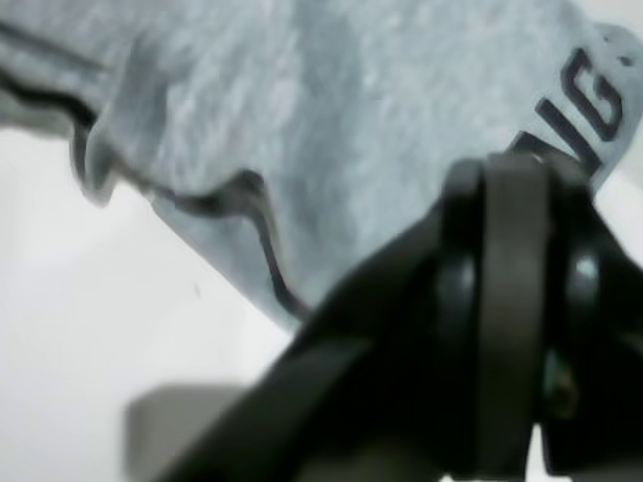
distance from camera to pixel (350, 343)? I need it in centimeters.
8.4
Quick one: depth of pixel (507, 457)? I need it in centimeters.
10.1
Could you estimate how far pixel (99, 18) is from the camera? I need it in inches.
10.5
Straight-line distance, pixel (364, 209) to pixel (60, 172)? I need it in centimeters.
9.5
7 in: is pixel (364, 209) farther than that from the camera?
Yes.
